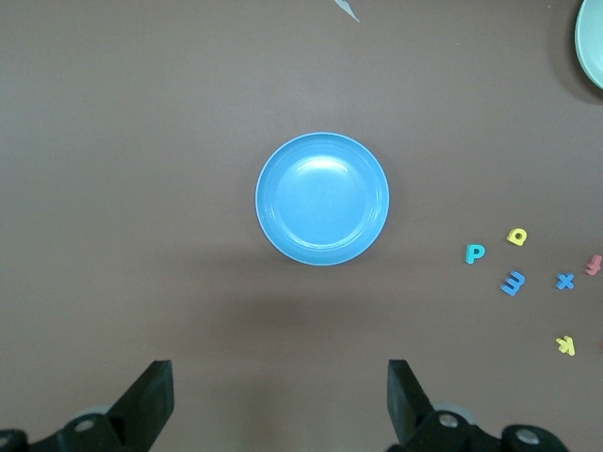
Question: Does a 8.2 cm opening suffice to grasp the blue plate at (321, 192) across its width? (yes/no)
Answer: No.

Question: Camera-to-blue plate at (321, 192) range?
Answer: 55.7 cm.

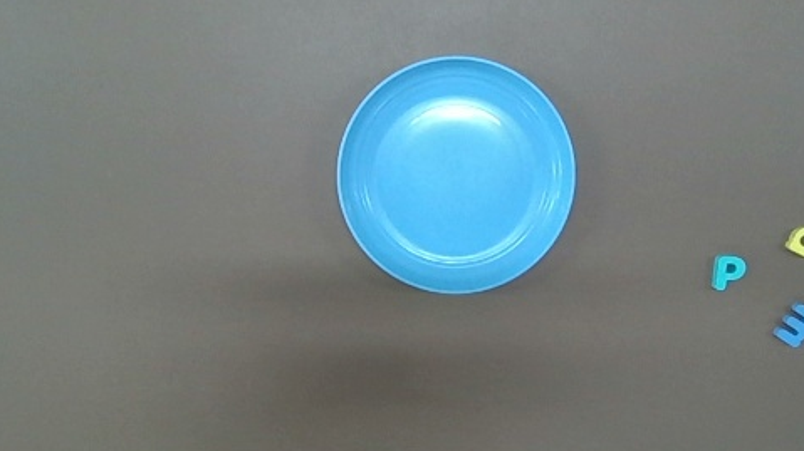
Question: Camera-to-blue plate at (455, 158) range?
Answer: 55.7 cm.

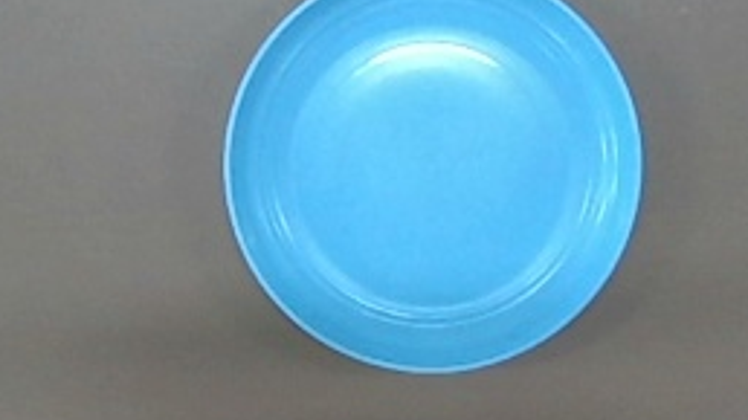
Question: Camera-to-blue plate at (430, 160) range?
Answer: 55.2 cm.

